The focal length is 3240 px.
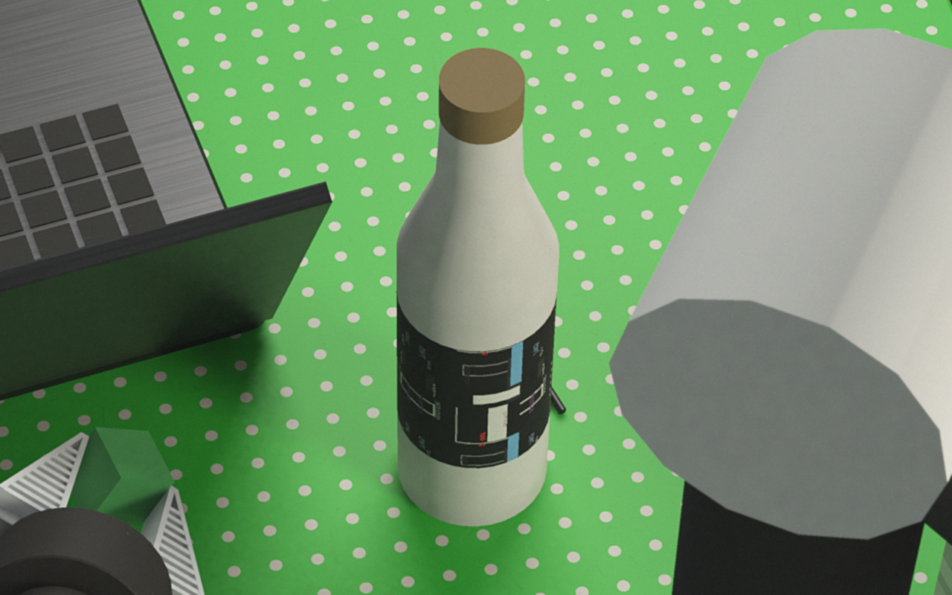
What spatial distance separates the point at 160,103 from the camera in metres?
1.40

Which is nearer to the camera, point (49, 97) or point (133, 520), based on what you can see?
point (133, 520)

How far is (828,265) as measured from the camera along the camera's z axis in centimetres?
59.0

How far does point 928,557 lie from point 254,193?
0.33m

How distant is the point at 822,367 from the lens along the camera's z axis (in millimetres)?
590

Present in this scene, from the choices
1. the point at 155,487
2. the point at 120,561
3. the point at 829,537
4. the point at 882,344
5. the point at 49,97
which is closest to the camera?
the point at 882,344

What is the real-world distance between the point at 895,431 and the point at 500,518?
2.266ft

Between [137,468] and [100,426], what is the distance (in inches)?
5.50

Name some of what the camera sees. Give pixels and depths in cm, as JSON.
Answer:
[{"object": "cube", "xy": [121, 474], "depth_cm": 116.3}]

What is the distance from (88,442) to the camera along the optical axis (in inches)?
46.32

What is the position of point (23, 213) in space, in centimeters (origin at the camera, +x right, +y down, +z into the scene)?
(-19.0, -3.5, 136.0)

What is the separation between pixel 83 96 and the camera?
1400mm

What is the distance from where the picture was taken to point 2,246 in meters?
1.35

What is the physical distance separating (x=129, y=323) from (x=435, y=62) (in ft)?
0.81

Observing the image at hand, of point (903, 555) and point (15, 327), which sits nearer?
point (903, 555)

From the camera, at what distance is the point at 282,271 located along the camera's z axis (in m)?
1.24

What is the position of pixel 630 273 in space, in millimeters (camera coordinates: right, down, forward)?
(65, -10, 1360)

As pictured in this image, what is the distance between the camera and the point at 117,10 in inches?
56.38
